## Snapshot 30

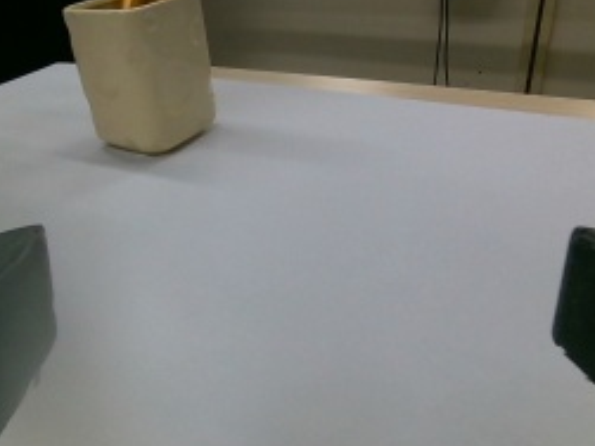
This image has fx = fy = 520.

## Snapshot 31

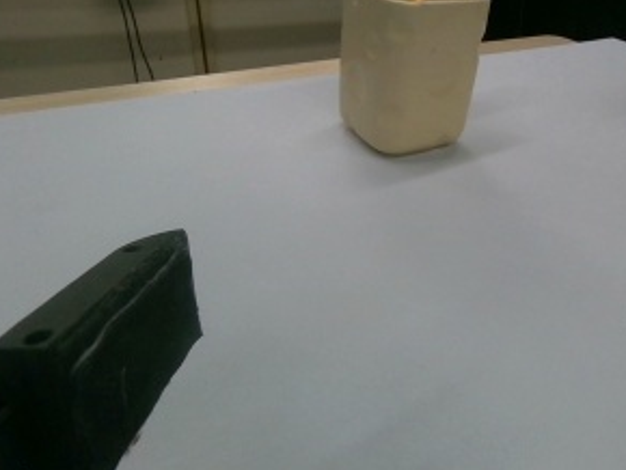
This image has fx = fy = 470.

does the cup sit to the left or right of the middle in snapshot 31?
Right
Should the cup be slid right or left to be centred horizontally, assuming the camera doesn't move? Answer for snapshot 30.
Right
